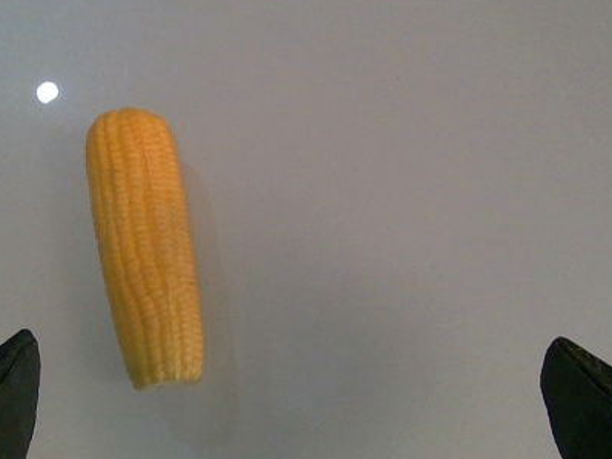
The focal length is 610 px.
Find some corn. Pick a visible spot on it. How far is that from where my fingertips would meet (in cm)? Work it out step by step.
Where the fingertips would meet: at (287, 356), depth ≈ 10.0 cm
Corn: at (146, 246), depth ≈ 30.0 cm
Ahead = object depth - fingertip depth = 30.0 - 10.0 = 20.0 cm
Right of the fingertips ≈ -5.4 cm
Down from the fingertips ≈ -0.9 cm
Straight-line distance = √(ahead² + right² + down²) = √(20.0² + (-5.4)² + (-0.9)²) = 20.7 cm
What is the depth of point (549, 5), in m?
0.424
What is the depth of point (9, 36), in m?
0.421
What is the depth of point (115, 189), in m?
0.312
